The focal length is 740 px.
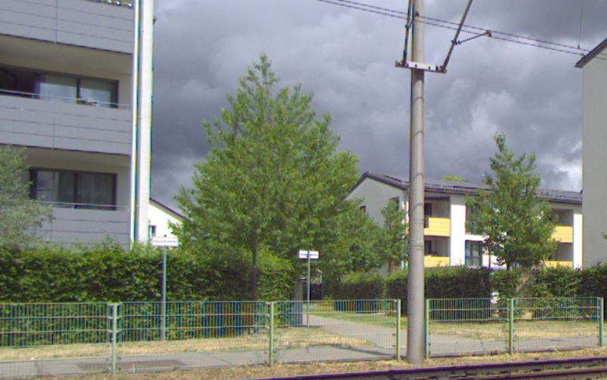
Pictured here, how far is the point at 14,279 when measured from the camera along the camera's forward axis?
54.2ft

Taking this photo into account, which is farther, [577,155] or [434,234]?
[434,234]

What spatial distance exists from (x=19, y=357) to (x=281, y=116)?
13064 millimetres

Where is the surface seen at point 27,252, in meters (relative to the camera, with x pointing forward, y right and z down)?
(16.67, -5.72, 1.32)

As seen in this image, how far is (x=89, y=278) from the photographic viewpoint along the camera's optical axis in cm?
1719

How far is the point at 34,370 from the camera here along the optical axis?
1143 cm

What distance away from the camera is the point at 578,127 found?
41.5m

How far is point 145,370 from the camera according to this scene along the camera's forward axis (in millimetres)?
11561

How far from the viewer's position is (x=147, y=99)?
2217 cm

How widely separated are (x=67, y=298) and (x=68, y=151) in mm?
6910

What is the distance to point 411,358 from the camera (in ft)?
43.4

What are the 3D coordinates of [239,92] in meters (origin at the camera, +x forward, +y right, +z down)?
(27.10, -2.15, -3.22)

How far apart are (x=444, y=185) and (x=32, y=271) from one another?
4050 cm

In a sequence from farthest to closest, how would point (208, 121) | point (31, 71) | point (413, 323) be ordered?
point (208, 121)
point (31, 71)
point (413, 323)

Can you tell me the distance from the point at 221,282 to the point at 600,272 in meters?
14.9

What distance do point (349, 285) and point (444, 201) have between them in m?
11.5

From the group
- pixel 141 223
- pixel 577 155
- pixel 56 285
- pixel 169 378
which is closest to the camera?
pixel 169 378

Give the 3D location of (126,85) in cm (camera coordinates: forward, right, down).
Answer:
(2411, -525, -298)

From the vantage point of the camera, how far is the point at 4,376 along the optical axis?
1115 centimetres

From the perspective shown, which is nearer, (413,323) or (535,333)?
(413,323)

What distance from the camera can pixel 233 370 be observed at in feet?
39.0

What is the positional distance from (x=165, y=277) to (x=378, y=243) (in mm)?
26554
